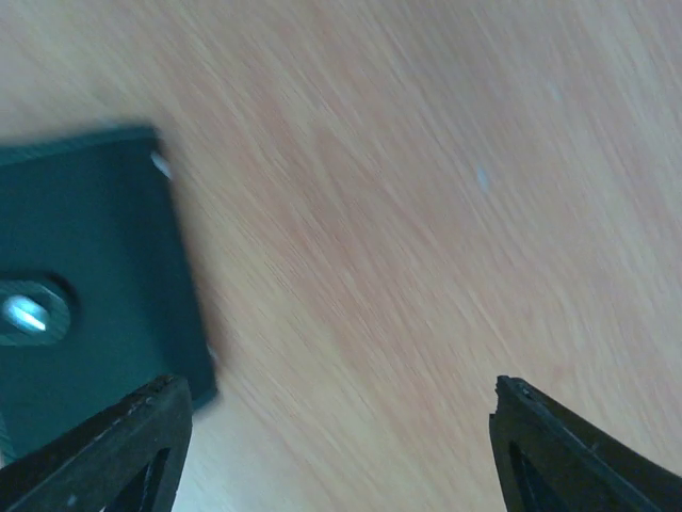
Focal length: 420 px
### How far into the scene is point x=362, y=18, counting from the camera?
roughly 18.5 cm

### Kindly provide the distance between point x=671, y=230 and point x=145, y=345.
roughly 28.0 cm

### Find the distance between point x=401, y=211 and the camera.
roughly 19.2 cm

### Work out how far point x=418, y=26 is from the camera's viewpoint.
roughly 19.2 cm

### What's the as-the-crow-flies distance from point x=401, y=211 to point x=190, y=40?
roughly 11.4 cm

